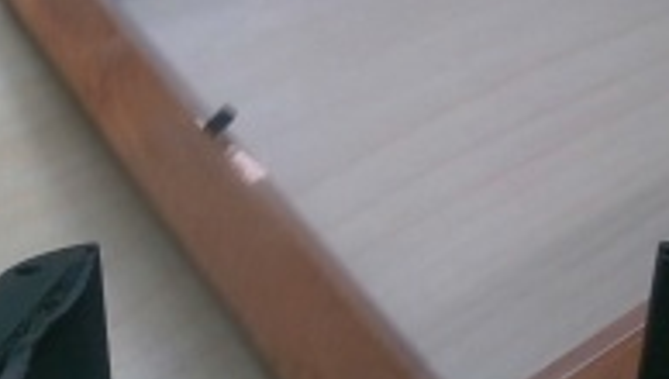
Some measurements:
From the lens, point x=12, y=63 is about 7 in away.
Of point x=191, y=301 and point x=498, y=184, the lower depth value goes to point x=191, y=301.
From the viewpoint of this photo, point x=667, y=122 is 9 in away.
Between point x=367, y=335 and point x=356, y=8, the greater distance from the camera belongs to point x=356, y=8.
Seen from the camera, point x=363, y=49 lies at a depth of 8 in.
